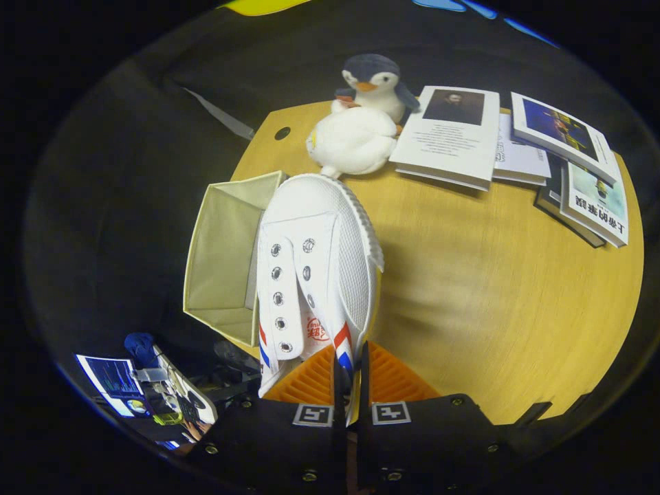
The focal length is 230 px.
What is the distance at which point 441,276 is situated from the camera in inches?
13.16

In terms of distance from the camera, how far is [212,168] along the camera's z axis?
89.3cm

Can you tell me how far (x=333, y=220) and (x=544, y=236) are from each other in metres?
0.393

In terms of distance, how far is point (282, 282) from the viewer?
0.139 metres

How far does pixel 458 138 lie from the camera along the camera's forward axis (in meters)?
0.285

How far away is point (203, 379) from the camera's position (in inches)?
59.53

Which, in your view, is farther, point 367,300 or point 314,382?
point 367,300

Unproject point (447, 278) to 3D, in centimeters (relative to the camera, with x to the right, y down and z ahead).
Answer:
(19.2, 5.7, 33.0)

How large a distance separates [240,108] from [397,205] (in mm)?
854

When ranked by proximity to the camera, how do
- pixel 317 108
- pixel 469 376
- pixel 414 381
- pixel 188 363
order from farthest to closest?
pixel 188 363 > pixel 317 108 > pixel 469 376 > pixel 414 381

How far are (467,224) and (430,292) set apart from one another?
14.9 centimetres

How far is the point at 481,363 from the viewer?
27.1 centimetres

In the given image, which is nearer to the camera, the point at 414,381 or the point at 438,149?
the point at 414,381

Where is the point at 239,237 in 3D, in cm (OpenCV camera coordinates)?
(-19.6, -2.6, 46.0)

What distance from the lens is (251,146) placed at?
671mm

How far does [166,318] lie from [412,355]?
3.682ft

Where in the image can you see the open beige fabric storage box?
[225, 258]

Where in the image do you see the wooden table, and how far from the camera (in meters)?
[496,302], 0.286 meters

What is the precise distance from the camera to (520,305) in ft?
0.866
